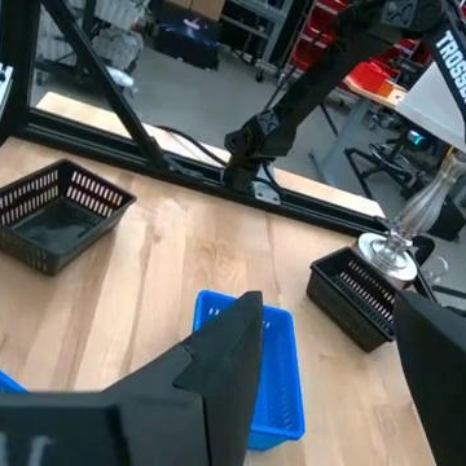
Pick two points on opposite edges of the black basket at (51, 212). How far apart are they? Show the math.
Real size ≈ 15.2 cm
Edges: (0, 249), (92, 174)
Apparent size = √((92 - 0)² + (249 - 174)²) = 119 px
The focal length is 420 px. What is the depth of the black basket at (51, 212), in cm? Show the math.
Depth = focal length × real size / apparent size = 420 × 15.2 / 119 = 53.6 cm
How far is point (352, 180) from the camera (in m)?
3.257
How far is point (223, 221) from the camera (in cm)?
69.2
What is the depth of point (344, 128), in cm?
306.2
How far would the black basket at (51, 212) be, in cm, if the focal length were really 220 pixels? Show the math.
Depth = focal length × real size / apparent size = 220 × 15.2 / 119 = 28.1 cm
